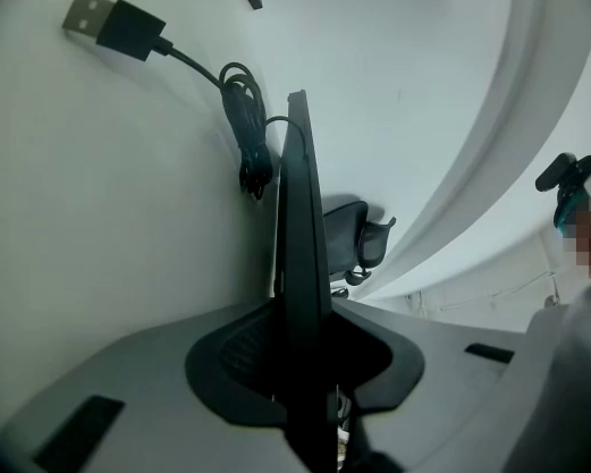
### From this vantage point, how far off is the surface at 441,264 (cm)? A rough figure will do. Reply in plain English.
The distance from the camera to the surface at 441,264 is 116cm.

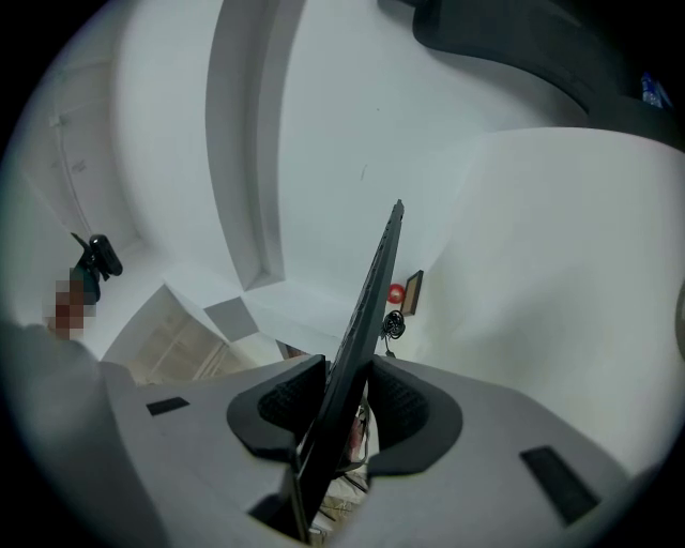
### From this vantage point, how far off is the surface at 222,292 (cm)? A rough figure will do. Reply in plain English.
The distance from the camera to the surface at 222,292 is 75cm.

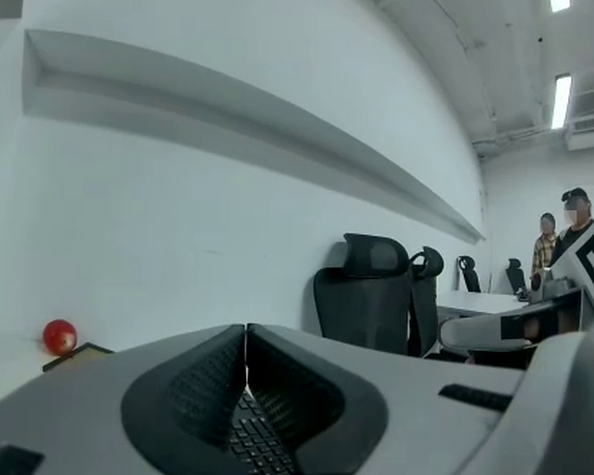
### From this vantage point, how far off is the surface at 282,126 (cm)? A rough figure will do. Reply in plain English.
The distance from the camera to the surface at 282,126 is 71cm.

